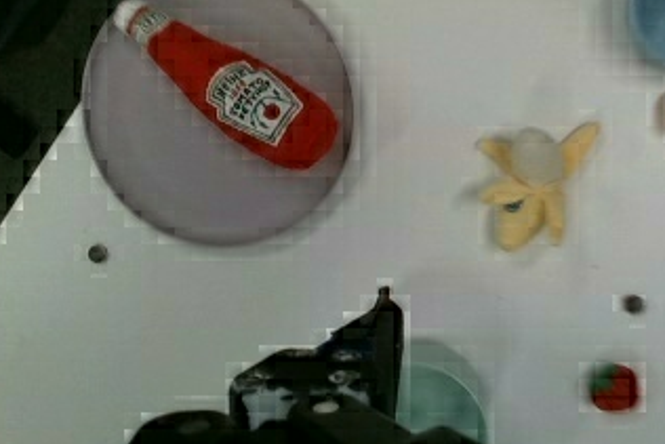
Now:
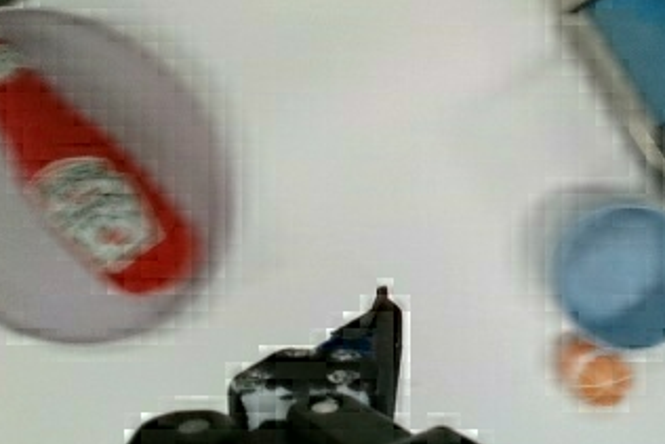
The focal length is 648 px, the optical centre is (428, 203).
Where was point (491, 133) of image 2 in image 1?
hidden
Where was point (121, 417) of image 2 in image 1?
out of view
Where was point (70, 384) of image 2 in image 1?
out of view
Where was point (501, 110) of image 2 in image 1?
hidden
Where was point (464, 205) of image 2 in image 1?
hidden
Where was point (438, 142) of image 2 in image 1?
hidden
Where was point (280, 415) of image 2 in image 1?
on the gripper
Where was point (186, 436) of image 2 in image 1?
on the gripper
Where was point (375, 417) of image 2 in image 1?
on the gripper
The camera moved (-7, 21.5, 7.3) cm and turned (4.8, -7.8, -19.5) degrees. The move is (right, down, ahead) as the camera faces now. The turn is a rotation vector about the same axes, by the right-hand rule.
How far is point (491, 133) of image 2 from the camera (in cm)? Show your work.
In image 1: hidden, so can't triangulate
Depth ≈ 47.9 cm
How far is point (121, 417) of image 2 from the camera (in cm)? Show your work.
In image 1: out of view, so can't triangulate
Depth ≈ 46.8 cm
